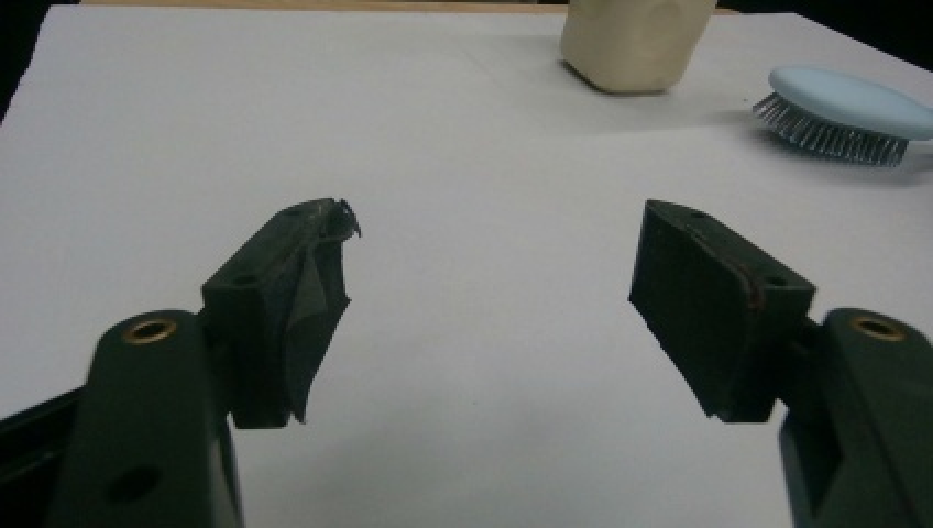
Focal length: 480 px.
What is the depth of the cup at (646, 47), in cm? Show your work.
True span ≈ 9.7 cm
Opposite edges: (560, 47), (694, 47)
Apparent span = 694 − 560 = 134 px
Distance = focal length × true span ÷ apparent span = 480 × 9.7 ÷ 134 = 34.7 cm
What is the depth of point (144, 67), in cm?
28.8
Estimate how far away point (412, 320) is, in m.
0.174
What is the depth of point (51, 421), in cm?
6.3
